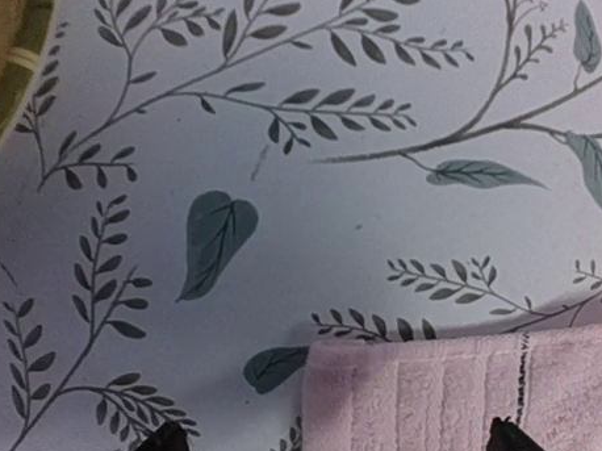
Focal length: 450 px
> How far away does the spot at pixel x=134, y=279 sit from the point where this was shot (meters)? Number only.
0.119
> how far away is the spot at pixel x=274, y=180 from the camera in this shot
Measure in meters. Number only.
0.123
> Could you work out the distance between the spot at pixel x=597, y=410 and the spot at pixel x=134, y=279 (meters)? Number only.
0.163
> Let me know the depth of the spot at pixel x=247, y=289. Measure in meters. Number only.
0.121
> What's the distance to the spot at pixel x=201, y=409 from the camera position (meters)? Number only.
0.119
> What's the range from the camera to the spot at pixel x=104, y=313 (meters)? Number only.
0.118
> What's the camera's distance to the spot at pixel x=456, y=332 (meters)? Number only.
0.126
